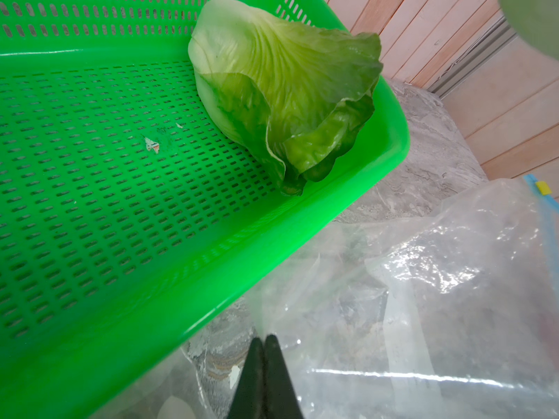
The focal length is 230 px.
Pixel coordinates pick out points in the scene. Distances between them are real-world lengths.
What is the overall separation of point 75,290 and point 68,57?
0.583 feet

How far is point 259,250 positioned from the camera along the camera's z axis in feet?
0.33

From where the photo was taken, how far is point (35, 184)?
14.7cm

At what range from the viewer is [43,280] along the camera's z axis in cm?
13.1

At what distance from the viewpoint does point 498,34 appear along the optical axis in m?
0.52

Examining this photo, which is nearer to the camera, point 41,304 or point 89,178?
point 41,304

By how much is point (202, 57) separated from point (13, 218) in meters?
0.17

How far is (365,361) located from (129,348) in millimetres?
208

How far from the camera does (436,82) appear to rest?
613 mm

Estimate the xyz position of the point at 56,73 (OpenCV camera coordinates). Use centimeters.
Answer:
(-18.0, -10.3, 18.1)

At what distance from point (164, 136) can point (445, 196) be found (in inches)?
16.68

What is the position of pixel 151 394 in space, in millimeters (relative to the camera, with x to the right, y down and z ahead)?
(-78, 105, 136)

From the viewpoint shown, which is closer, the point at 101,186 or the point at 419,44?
the point at 101,186

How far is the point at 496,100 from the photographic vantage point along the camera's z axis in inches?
21.61

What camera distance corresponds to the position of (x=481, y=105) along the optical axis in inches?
22.46

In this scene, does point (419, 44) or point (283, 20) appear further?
point (419, 44)

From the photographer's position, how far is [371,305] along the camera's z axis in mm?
240

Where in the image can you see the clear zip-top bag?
(446, 291)
